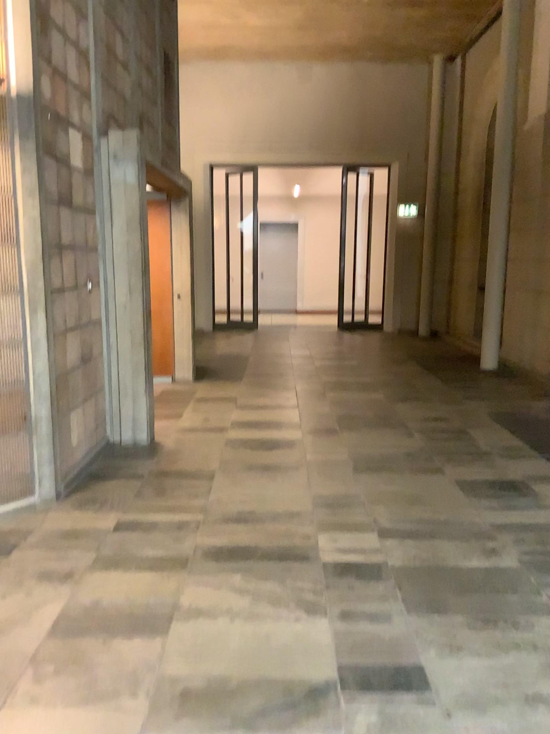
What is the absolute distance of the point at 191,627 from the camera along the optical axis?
2.30m

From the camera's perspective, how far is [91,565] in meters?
2.77

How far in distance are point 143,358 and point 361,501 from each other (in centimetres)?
198

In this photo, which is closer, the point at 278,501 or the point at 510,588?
the point at 510,588

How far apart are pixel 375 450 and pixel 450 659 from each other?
7.74 ft

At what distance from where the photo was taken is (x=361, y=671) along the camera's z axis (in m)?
2.06

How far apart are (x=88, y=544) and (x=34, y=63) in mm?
2474

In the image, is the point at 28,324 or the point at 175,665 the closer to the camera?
the point at 175,665

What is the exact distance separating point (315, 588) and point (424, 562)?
57 centimetres

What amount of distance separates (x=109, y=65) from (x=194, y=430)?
283 cm

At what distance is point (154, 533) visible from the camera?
3.09 meters

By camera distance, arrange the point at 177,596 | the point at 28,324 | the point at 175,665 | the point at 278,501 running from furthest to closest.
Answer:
the point at 278,501 > the point at 28,324 > the point at 177,596 > the point at 175,665

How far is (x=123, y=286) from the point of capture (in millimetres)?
4457

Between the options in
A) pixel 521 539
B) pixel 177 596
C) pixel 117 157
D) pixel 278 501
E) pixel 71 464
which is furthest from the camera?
pixel 117 157

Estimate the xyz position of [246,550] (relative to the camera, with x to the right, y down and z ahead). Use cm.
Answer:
(-13, 92, 291)

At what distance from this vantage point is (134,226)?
4.47m

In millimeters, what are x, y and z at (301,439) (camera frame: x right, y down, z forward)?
(208, 617, 4715)

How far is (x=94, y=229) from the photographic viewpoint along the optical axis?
13.8ft

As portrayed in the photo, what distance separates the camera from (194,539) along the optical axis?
303cm

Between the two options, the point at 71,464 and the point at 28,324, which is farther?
the point at 71,464

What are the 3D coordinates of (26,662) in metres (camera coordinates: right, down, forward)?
(-0.85, 1.04, 2.09)

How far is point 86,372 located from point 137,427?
2.30 ft

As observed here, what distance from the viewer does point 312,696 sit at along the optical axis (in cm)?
194
